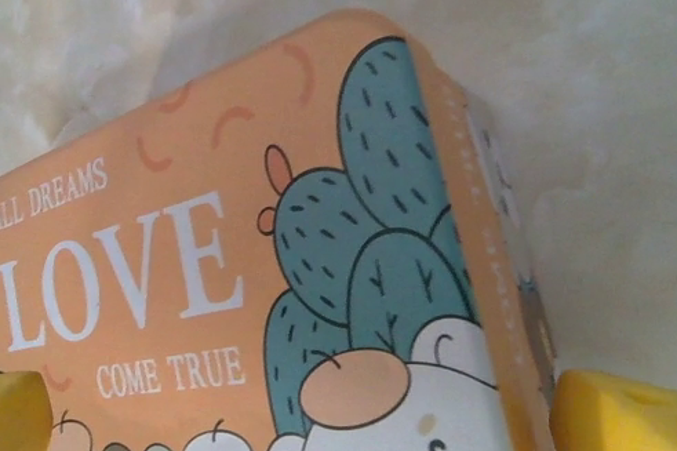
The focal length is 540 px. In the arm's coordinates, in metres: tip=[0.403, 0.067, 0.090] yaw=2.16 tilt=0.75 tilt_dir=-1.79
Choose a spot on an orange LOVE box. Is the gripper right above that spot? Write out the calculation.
Orange LOVE box: pixel (250, 280)
Going straight down, the gripper lands at: (319, 389)
Offset right in the image ≈ -0.015 m
Offset up in the image ≈ 0.019 m
Image right, in the arm's axes = (cos(yaw), sin(yaw)) = (cos(2.16), sin(2.16)) = (-0.556, 0.831)
Image up, in the arm's axes = (-sin(yaw), cos(yaw)) = (-0.831, -0.556)
Move = offset right * image right + offset up * image up = -0.015 * (-0.556, 0.831) + 0.019 * (-0.831, -0.556) = (-0.007, -0.023) m
New position = tip + move = (0.403, 0.067) + (-0.007, -0.023) = (0.396, 0.044) m
Distance to move = sqrt((-0.007)^2 + (-0.023)^2) = 0.024 m
Lined up (within 0.02 m)? 0.024 >= 0.02, so no
